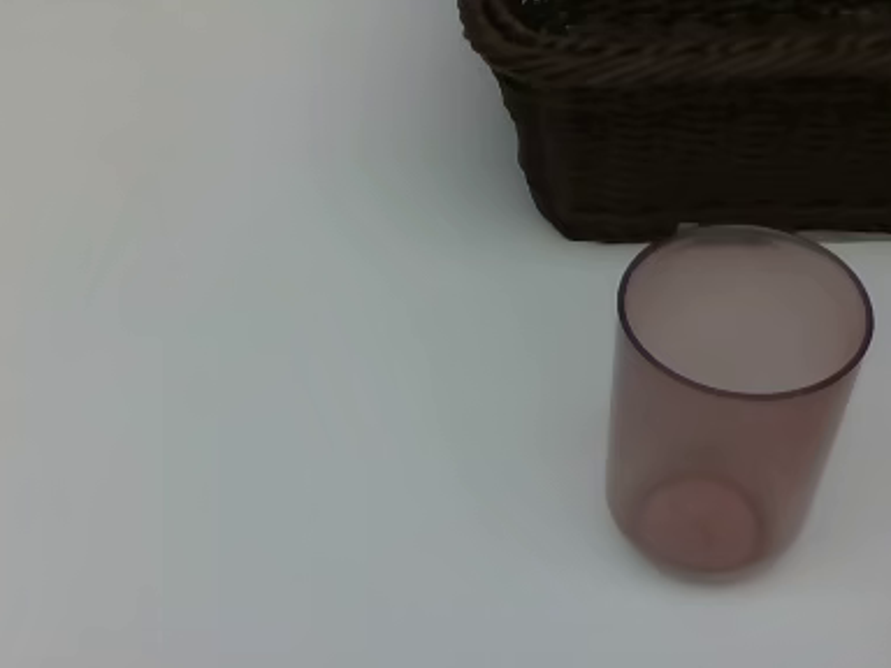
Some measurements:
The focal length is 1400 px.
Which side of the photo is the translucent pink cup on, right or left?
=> right
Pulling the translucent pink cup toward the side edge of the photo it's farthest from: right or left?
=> left
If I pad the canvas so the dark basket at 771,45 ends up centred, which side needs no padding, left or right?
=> left
